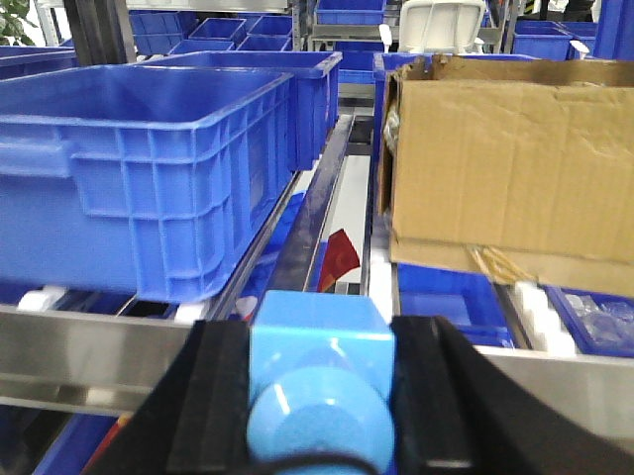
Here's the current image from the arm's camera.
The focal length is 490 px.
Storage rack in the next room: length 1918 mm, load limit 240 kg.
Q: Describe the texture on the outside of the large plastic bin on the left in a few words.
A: Raised vertical ribs
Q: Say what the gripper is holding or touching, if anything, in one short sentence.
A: The gripper doesn't appear to be holding or touching anything.
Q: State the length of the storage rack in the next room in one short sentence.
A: The storage rack is 1918 mm long.
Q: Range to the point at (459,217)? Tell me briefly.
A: Looks like 48.0 centimetres.
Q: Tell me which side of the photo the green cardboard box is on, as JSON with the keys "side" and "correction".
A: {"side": "right", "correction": "The cardboard box is brown, not green."}
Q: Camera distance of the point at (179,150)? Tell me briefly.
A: Roughly 39.1 centimetres.
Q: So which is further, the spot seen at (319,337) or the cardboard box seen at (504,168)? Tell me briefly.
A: Farther: the cardboard box
